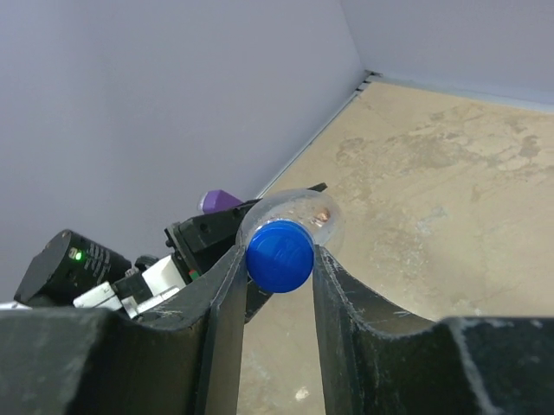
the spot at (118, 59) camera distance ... 0.567 m
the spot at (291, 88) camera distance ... 0.786 m
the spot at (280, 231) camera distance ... 0.145 m
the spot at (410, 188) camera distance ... 0.605 m
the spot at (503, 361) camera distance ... 0.032 m
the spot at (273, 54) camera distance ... 0.727 m
